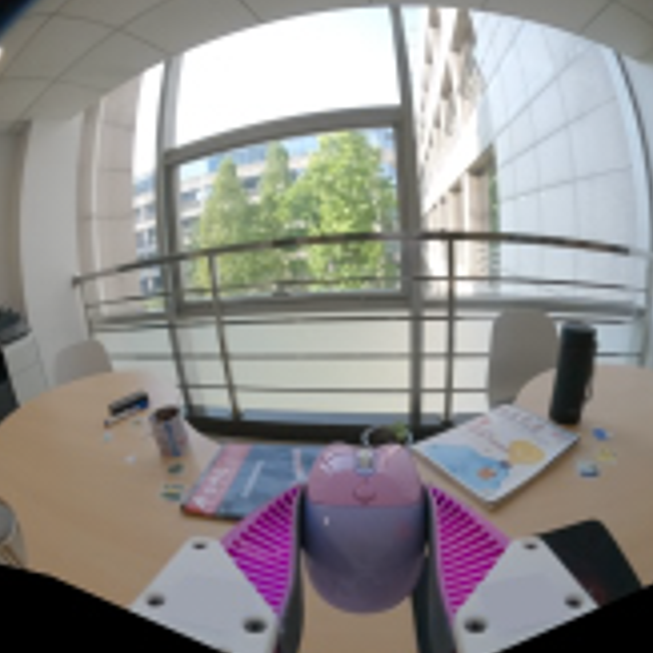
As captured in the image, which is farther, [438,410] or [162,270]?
[162,270]

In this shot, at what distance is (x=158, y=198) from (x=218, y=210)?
0.457 metres

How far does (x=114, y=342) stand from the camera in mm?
2364

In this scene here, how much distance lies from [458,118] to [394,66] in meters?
0.614

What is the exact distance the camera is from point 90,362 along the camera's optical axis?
4.824ft

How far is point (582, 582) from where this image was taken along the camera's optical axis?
0.242m

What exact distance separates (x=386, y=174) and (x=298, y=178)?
0.477 metres

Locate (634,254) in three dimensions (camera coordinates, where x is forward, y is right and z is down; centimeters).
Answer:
(137.1, 172.5, -47.5)

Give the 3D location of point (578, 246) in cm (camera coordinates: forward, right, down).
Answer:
(145.0, 129.6, -45.9)

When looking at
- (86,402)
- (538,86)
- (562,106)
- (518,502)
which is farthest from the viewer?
(538,86)

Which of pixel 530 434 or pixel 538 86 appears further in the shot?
pixel 538 86

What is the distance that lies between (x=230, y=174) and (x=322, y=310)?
996mm

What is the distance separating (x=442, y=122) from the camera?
187.3 centimetres

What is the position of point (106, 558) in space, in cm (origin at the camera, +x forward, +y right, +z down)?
(35.0, -34.7, 33.1)

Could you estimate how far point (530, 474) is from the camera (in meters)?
0.463

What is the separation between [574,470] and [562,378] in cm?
20.6

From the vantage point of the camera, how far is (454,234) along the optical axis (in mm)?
1602

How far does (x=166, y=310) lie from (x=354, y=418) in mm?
1395

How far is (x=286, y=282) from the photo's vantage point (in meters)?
1.949

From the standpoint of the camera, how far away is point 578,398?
1.888 ft

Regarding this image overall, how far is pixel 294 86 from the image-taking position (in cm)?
168.6

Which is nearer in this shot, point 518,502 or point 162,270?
point 518,502

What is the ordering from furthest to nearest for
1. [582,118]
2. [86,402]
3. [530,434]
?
1. [582,118]
2. [86,402]
3. [530,434]
